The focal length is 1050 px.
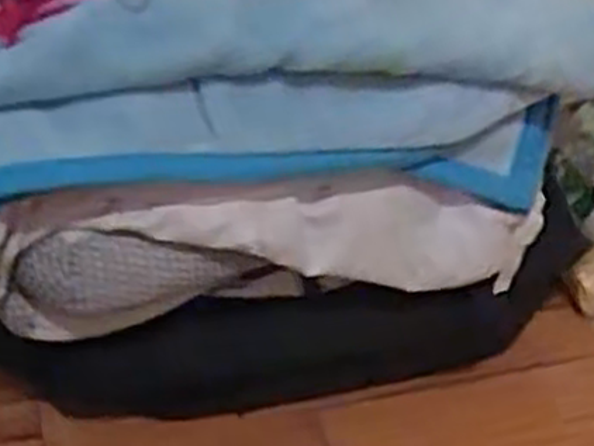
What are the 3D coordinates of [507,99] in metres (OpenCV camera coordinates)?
(0.196, -0.115, 0.969)

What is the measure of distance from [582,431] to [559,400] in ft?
0.152

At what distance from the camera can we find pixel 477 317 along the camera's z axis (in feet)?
3.971

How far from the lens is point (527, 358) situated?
1.277 meters

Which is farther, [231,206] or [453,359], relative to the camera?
[453,359]

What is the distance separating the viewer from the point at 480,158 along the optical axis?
39.62 inches

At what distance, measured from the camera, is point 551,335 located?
51.31 inches

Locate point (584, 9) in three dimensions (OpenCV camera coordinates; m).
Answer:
(0.269, -0.200, 0.971)

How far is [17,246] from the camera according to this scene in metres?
0.913

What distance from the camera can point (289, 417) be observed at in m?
1.198

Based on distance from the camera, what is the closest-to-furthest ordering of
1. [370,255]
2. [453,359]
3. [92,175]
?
1. [92,175]
2. [370,255]
3. [453,359]

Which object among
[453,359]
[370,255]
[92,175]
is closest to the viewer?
[92,175]

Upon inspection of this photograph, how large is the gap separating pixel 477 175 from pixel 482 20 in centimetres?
16.0

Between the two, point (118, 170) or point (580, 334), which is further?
point (580, 334)

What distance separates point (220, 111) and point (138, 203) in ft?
0.354

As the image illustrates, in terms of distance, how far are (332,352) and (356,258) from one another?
21.0 centimetres

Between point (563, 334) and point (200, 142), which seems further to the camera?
point (563, 334)

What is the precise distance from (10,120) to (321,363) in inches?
19.31

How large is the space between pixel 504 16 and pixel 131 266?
1.331ft

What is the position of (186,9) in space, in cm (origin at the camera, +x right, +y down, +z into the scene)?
(-9.1, -17.6, 86.3)

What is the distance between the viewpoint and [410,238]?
1032mm

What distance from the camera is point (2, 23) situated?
2.932 feet

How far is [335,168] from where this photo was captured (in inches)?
37.95
